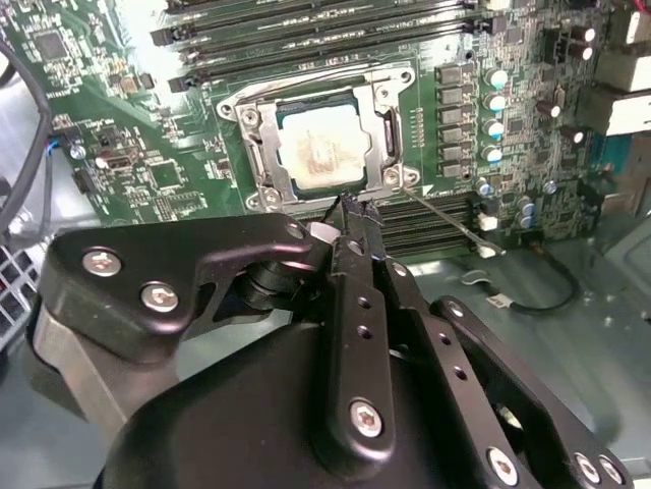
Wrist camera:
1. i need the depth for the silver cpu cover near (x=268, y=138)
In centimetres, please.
21 centimetres.
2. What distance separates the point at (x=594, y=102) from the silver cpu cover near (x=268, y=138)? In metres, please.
0.17 metres.
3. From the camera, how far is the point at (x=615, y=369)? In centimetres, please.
18 centimetres.
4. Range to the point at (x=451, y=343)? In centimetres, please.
9 centimetres.
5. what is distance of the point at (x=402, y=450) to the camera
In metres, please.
0.07 metres.
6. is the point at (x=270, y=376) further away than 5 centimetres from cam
Yes.
